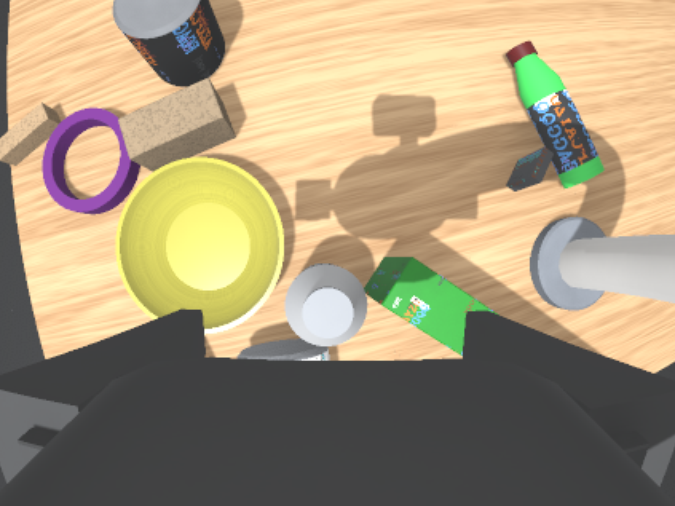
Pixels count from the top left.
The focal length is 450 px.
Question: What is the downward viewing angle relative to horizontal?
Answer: 87°

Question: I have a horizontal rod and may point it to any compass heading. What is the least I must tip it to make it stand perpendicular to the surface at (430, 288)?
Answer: 90°

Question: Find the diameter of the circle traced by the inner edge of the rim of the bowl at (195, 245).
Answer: 0.14 metres

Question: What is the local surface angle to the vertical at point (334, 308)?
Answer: 90°

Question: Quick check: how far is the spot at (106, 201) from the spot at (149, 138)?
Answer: 0.08 metres

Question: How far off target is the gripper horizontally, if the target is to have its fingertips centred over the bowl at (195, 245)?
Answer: 0.11 metres

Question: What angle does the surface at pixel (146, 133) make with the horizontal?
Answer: 0°

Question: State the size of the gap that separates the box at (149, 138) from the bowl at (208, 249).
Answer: 0.01 metres

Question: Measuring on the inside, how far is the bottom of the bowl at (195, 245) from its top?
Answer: 0.04 metres

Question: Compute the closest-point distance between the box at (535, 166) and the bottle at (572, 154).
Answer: 0.02 metres

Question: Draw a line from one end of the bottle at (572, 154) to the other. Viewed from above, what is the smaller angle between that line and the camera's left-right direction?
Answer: 65°

